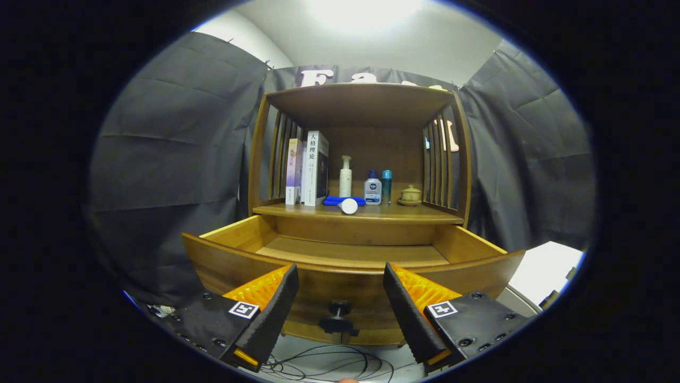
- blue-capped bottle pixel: <372, 188>
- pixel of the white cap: <347, 204>
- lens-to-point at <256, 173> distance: 42.4 cm.
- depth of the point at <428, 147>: 64.2 cm.
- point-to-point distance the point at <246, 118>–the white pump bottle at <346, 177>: 91.0 cm.
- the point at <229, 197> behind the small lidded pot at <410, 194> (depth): 22.0 cm.
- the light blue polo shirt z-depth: Not in this picture.
